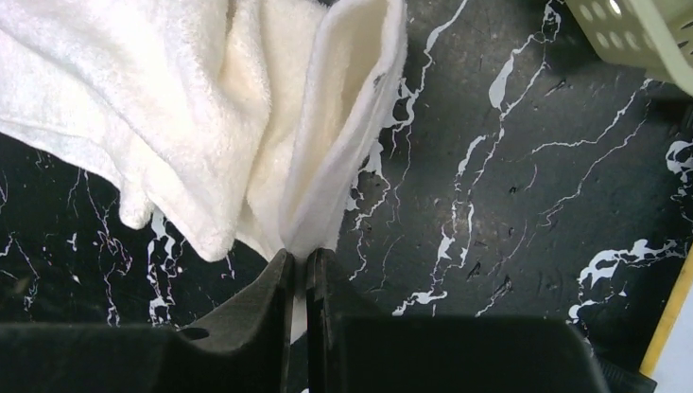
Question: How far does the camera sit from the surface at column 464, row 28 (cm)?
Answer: 22.2 cm

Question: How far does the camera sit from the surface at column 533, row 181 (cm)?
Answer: 24.1 cm

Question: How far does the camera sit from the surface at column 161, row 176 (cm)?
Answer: 24.2 cm

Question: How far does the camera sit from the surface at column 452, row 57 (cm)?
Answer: 22.7 cm

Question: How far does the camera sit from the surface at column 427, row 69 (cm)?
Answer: 23.1 cm

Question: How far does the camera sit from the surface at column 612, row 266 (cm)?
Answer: 25.0 cm

